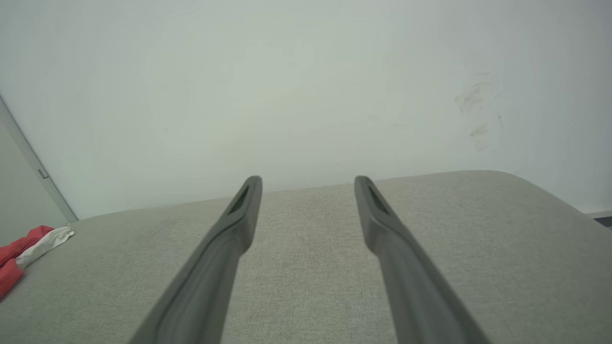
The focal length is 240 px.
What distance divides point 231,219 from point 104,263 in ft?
1.483

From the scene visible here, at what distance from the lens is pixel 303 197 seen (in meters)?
0.476

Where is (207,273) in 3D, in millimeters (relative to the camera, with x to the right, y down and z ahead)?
(-27, 29, 65)

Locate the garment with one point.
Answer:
(22, 246)

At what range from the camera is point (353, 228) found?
0.349 meters

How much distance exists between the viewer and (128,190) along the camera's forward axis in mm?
792

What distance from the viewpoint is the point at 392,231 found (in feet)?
0.253

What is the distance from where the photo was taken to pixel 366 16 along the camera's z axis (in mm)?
518

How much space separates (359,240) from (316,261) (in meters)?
0.069

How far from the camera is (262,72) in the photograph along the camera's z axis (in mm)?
590

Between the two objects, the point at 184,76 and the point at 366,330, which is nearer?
the point at 366,330

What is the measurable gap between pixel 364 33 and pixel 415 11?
0.388 ft

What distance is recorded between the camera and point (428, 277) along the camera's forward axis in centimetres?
6.3

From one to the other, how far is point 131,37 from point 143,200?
518 mm

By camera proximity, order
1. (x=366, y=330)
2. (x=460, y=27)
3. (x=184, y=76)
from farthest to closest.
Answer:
(x=184, y=76) → (x=460, y=27) → (x=366, y=330)

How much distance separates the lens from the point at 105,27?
582 millimetres

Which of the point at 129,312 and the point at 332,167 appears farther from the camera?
the point at 332,167

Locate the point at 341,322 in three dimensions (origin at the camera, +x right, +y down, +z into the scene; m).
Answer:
(0.037, 0.153, 0.229)
